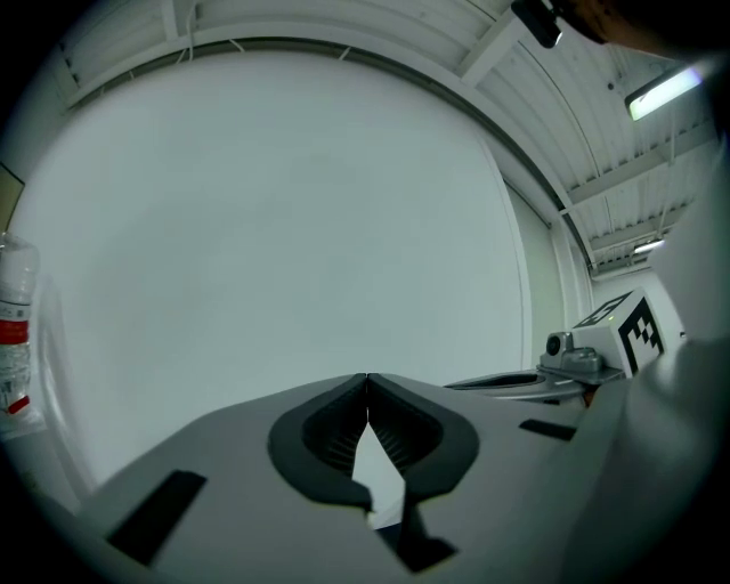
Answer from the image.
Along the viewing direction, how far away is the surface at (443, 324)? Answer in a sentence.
It's about 36.5 centimetres away.
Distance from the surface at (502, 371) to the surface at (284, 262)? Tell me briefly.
Best guess: 65.2 centimetres.
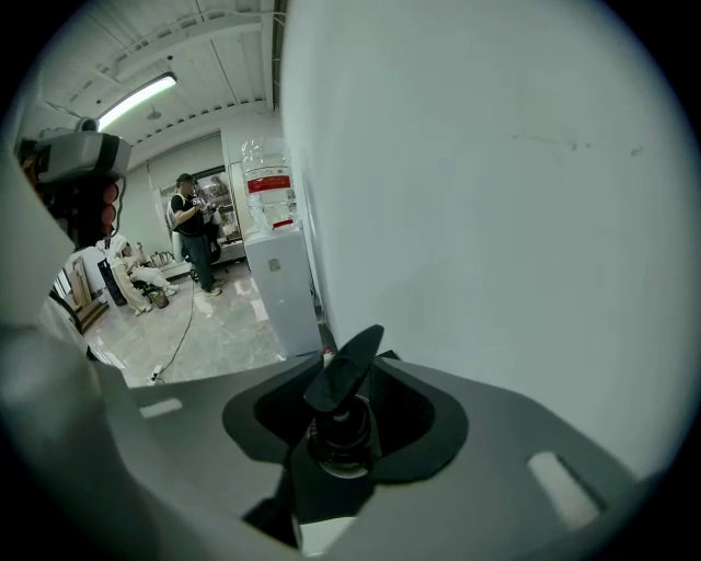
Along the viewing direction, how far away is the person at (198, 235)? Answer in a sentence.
It's about 182.0 centimetres away.
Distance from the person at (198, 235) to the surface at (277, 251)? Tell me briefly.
Best guess: 213.9 centimetres.
